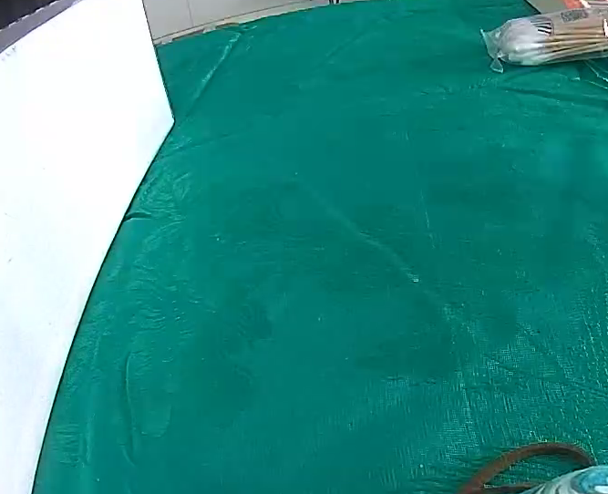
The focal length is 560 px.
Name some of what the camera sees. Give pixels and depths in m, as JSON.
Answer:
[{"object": "worktop", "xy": [382, 257], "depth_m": 0.183}]

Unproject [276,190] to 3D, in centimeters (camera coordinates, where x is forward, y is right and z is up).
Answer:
(23.5, -1.2, 2.4)

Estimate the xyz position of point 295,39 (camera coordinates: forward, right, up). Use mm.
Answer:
(426, -16, 164)

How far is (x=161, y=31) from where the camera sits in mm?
2770

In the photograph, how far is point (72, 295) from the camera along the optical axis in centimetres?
20.3

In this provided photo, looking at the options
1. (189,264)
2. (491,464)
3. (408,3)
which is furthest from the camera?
(408,3)

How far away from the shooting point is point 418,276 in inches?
6.74

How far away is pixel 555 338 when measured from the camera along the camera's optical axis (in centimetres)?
13.9

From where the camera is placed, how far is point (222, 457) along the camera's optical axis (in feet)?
0.45

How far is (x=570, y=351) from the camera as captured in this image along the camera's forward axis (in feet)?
0.44

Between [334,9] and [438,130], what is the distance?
0.30 meters

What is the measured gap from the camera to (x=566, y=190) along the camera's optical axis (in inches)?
7.64

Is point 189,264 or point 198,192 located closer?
point 189,264

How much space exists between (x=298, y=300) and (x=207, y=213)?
0.08 metres

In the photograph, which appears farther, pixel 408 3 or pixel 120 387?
pixel 408 3

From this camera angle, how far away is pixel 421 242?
0.18 metres

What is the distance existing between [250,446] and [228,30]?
1.488ft

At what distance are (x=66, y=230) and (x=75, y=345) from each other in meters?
0.04
